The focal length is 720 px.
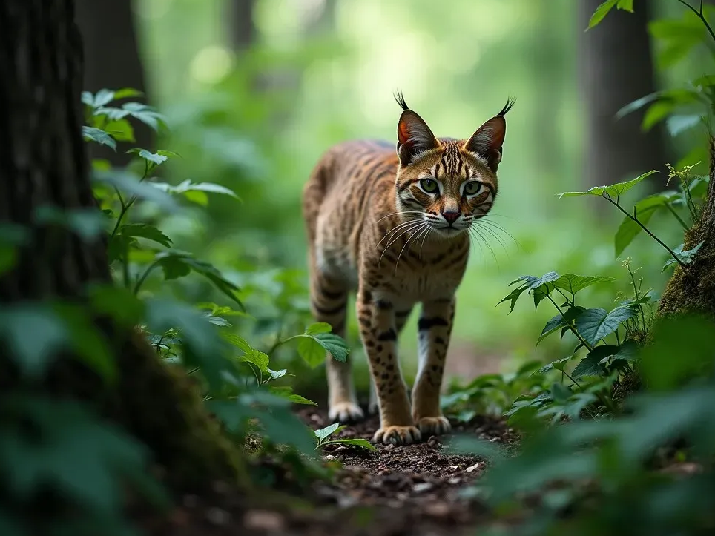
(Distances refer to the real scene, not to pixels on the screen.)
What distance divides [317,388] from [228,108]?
6.12 meters

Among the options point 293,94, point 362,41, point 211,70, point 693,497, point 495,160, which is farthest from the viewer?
point 362,41

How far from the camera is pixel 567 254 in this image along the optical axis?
9487mm

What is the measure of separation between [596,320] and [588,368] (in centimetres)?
24

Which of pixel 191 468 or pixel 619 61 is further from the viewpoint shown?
pixel 619 61

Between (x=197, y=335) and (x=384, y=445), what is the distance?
2.46 metres

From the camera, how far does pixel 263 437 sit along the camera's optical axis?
3.69m

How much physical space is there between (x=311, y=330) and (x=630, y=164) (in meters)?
7.30

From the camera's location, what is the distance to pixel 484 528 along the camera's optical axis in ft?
7.72

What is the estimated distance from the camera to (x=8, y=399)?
201cm

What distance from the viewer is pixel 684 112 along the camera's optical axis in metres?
5.75

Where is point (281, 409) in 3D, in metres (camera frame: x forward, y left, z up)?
(2.67, 0.28, -0.53)

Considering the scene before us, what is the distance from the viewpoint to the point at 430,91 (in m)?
30.7

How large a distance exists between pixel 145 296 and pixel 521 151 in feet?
90.7

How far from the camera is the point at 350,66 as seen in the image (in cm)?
2418

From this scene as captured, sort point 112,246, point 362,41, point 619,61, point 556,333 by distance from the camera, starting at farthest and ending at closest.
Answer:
1. point 362,41
2. point 619,61
3. point 556,333
4. point 112,246

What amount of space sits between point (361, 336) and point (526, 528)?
9.20 feet

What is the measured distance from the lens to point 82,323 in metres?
2.00

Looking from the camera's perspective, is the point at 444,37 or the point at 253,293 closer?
the point at 253,293

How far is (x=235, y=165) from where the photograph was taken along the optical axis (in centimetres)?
992

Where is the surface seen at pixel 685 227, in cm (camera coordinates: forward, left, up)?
(378, -174, 22)

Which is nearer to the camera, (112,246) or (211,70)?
(112,246)

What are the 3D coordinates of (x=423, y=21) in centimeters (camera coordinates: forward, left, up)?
(2838, -264, 980)
